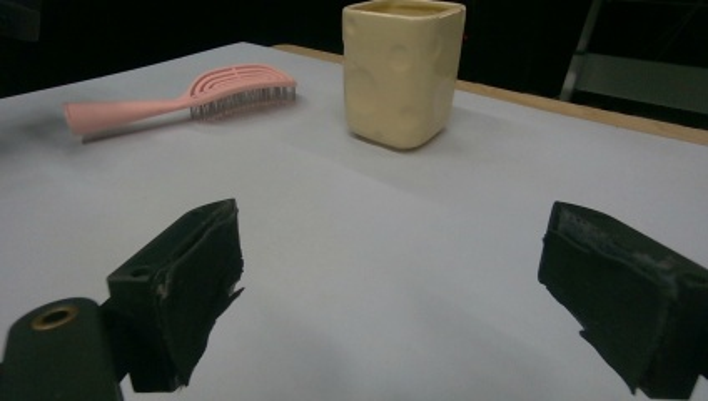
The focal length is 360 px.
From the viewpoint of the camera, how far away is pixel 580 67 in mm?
1442

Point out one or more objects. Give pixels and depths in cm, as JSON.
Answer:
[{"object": "cup", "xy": [403, 71], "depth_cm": 27.6}, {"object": "hairbrush", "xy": [192, 99], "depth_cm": 36.4}]

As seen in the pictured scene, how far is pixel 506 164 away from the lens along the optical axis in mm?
303

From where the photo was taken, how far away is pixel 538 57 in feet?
4.910

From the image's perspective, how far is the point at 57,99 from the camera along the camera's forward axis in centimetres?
44.1

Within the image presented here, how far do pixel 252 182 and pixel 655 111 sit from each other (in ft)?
5.647

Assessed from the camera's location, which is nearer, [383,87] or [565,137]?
[383,87]

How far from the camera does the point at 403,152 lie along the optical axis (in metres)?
0.321

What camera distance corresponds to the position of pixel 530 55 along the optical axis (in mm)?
1503

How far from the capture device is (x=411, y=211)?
0.834ft

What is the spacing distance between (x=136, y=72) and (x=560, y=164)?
55.7 centimetres

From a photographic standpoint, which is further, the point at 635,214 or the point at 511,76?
the point at 511,76

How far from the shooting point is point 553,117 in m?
0.378

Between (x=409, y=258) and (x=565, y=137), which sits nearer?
(x=409, y=258)

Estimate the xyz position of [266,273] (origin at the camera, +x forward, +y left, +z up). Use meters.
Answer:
(0.211, 0.050, -0.043)

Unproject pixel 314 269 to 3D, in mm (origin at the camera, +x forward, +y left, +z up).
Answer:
(212, 22, -41)

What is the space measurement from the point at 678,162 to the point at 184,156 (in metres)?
0.421

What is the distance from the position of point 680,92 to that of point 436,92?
1.526 metres
